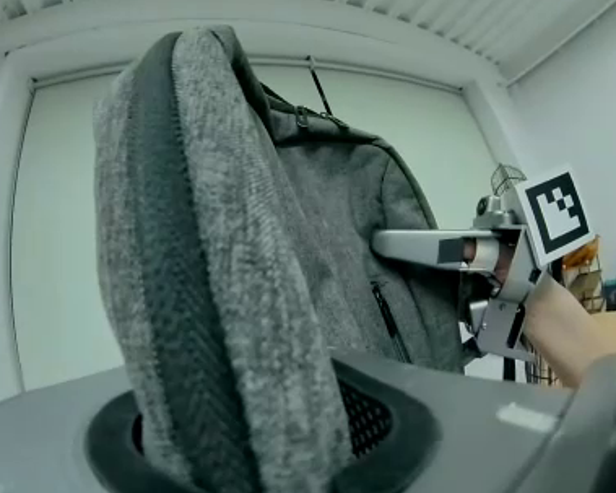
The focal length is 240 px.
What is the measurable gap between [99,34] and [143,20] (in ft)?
0.810

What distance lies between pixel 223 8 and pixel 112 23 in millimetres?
608

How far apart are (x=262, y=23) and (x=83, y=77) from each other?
3.510 ft

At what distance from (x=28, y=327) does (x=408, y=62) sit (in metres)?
2.853

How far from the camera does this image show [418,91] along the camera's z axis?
69.61 inches

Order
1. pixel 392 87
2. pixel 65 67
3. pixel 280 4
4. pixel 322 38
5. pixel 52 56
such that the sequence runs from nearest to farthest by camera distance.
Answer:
pixel 52 56 → pixel 65 67 → pixel 280 4 → pixel 322 38 → pixel 392 87

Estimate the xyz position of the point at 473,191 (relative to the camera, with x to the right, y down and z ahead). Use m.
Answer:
(1.299, -0.403, 1.785)

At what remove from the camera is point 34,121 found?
0.679 meters

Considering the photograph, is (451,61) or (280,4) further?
(451,61)

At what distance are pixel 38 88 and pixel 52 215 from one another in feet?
2.790

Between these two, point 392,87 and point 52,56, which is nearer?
point 52,56

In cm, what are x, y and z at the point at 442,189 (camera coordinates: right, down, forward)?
(93.1, -37.2, 161.9)

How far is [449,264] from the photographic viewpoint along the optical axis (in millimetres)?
196

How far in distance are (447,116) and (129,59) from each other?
2360 mm

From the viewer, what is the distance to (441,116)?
1821mm

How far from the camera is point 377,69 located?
160.6 centimetres

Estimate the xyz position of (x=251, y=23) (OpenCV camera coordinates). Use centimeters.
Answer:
(-25.0, -124.1, 103.7)

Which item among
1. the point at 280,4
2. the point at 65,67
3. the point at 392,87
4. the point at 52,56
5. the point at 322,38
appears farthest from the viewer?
the point at 392,87

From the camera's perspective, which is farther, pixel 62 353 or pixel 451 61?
pixel 451 61

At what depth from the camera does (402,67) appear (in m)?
1.646

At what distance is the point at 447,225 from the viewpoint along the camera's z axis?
1.573 metres

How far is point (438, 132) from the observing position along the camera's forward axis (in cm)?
174.1

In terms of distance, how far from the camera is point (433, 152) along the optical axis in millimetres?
1660
